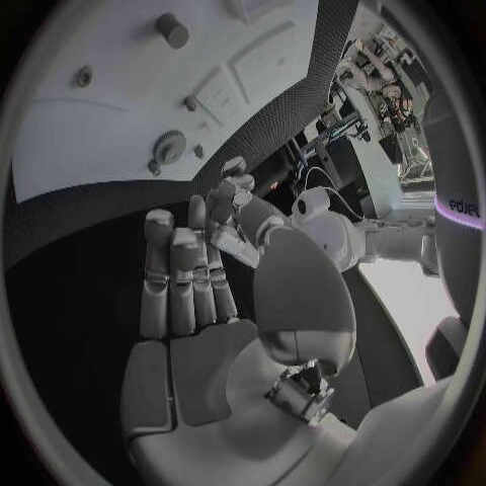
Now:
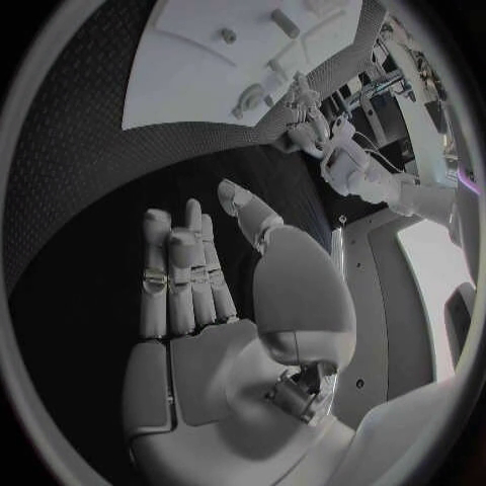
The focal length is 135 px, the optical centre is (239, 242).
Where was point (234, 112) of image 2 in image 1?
[150, 167]
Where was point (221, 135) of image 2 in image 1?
[144, 192]
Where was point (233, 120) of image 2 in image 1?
[155, 175]
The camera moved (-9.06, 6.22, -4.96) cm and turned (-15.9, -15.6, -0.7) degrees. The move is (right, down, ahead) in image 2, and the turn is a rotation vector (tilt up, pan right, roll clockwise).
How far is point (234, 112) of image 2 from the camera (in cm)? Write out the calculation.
Match in image 1: (150, 167)
Lens distortion: too large to triangulate
Depth by eye ≈ 24.2 cm
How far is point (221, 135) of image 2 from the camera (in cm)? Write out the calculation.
Match in image 1: (144, 192)
Lens distortion: too large to triangulate
Depth by eye ≈ 31.5 cm
